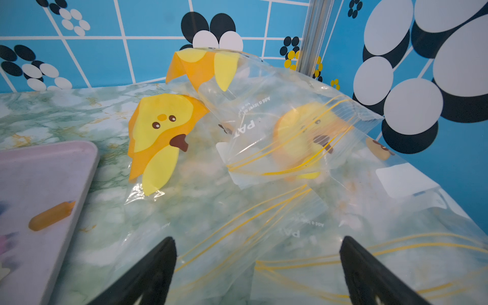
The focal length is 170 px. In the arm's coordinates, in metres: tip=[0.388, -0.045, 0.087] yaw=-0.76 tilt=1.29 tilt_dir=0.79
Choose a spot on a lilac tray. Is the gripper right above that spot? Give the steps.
Lilac tray: pixel (58, 184)
Where the gripper would land: (247, 280)
Error right in the picture ~ -0.205 m
Error up in the picture ~ 0.071 m
Picture right, in the arm's axes = (cos(yaw), sin(yaw)) = (cos(-0.76), sin(-0.76)) = (0.725, -0.689)
Picture up, in the arm's axes = (-sin(yaw), cos(yaw)) = (0.689, 0.725)
Move = error right * picture right + error up * picture up = -0.205 * (0.725, -0.689) + 0.071 * (0.689, 0.725) = (-0.100, 0.193) m
New position = tip + move = (0.388, -0.045) + (-0.100, 0.193) = (0.288, 0.148) m
Distance to move = sqrt((-0.100)**2 + 0.193**2) = 0.217 m
Lined up (within 0.02 m)? 0.217 >= 0.02, so no
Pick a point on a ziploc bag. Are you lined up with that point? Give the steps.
Ziploc bag: pixel (426, 232)
Where the gripper would land: (247, 280)
Error right in the picture ~ 0.196 m
Error up in the picture ~ 0.047 m
Picture right, in the arm's axes = (cos(yaw), sin(yaw)) = (cos(-0.76), sin(-0.76)) = (0.725, -0.689)
Picture up, in the arm's axes = (-sin(yaw), cos(yaw)) = (0.689, 0.725)
Move = error right * picture right + error up * picture up = 0.196 * (0.725, -0.689) + 0.047 * (0.689, 0.725) = (0.174, -0.101) m
New position = tip + move = (0.388, -0.045) + (0.174, -0.101) = (0.562, -0.146) m
Distance to move = sqrt(0.174**2 + (-0.101)**2) = 0.201 m
Lined up (within 0.02 m)? 0.201 >= 0.02, so no
